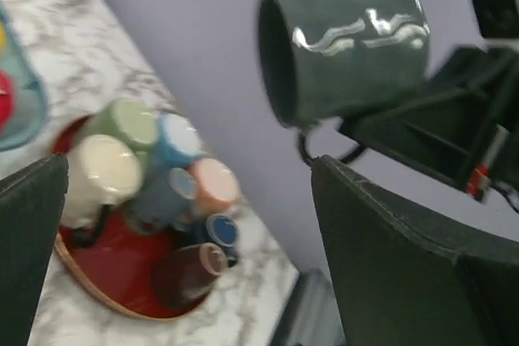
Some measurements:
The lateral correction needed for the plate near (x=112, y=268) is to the left.
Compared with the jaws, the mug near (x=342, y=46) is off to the right.
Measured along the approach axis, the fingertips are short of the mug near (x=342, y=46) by 10.4 cm.
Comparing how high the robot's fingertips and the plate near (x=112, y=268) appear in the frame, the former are higher.
